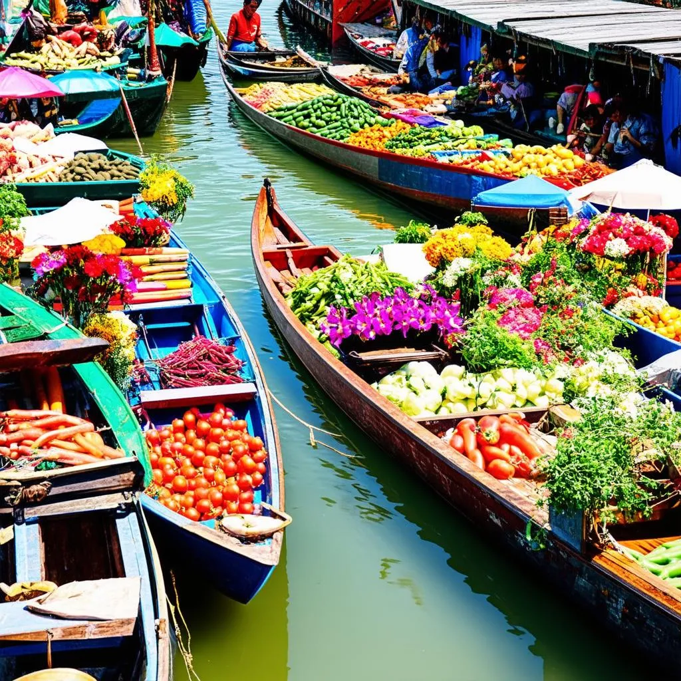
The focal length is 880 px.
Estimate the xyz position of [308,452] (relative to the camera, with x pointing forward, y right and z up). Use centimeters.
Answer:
(736, -27, -94)

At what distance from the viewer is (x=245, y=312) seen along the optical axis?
33.5 ft

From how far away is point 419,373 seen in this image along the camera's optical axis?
7211 mm

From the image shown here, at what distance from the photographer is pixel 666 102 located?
11.9m

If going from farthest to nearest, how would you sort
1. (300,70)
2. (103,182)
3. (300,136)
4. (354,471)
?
(300,70), (300,136), (103,182), (354,471)

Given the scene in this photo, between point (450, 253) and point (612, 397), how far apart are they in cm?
315

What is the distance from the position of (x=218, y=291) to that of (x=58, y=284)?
1.87 metres

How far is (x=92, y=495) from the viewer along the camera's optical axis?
16.3ft

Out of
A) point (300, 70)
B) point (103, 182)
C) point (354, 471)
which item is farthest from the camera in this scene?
point (300, 70)

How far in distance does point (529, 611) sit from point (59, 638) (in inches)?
118

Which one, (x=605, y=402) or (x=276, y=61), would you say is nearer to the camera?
(x=605, y=402)

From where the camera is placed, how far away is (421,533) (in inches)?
251

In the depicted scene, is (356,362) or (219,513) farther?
(356,362)

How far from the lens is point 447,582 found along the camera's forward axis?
19.3 feet

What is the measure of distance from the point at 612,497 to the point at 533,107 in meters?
13.4

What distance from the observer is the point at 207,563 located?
16.5ft

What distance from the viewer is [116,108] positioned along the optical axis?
55.4ft

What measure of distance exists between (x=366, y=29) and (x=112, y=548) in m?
26.6

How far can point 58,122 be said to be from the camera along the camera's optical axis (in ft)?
51.4

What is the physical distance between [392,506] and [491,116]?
12.1m

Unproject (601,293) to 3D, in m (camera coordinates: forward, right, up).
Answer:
(7.85, 2.34, 0.42)

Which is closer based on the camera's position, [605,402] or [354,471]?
[605,402]

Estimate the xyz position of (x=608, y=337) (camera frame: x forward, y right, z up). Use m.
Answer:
(7.17, 2.20, 0.02)
